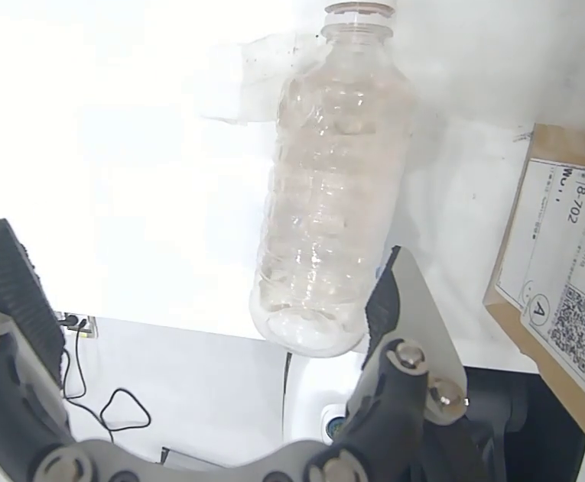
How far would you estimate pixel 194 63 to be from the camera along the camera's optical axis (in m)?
0.205

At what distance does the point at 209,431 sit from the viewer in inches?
43.71

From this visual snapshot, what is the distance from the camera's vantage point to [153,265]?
0.253 m

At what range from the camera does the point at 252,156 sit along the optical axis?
0.735 ft

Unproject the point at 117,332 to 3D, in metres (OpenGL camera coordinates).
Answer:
(-0.512, -0.277, -1.009)

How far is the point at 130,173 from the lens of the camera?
0.229 meters

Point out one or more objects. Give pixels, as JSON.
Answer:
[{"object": "clear plastic bottle", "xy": [332, 182]}]

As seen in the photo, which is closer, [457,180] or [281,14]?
[281,14]

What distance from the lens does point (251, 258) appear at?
248mm

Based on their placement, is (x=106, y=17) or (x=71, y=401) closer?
(x=106, y=17)

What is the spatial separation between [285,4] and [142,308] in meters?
0.224

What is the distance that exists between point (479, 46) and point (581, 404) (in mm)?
169

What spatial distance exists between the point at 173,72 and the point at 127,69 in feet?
0.099

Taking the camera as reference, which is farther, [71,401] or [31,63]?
[71,401]

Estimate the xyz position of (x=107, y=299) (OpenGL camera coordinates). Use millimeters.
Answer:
(-144, -47, -266)

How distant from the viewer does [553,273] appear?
0.633 ft

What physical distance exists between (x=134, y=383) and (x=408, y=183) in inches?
43.75

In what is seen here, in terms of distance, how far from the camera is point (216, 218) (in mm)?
239
